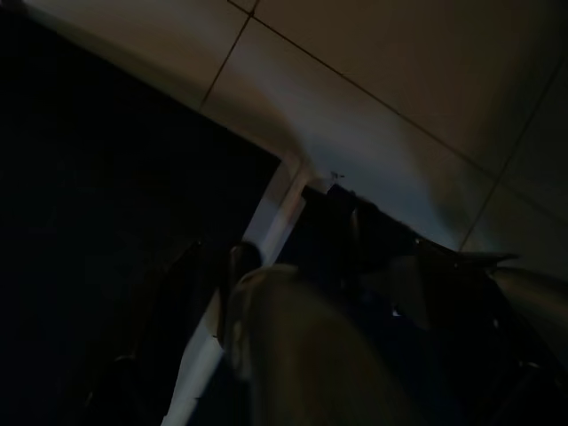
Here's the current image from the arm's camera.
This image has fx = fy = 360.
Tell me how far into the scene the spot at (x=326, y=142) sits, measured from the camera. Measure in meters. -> Around 0.580 m
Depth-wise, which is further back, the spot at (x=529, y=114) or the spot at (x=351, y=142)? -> The spot at (x=529, y=114)
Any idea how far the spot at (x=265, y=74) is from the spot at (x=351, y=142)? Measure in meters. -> Around 0.172 m
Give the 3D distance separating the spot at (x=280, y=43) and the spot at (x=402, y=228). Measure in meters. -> Around 0.368 m
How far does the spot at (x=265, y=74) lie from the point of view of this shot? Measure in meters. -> Around 0.557 m
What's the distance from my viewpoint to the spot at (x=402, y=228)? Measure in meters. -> Around 0.639 m
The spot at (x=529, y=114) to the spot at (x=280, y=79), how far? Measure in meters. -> Around 0.521 m
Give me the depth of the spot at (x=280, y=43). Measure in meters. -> Around 0.562 m
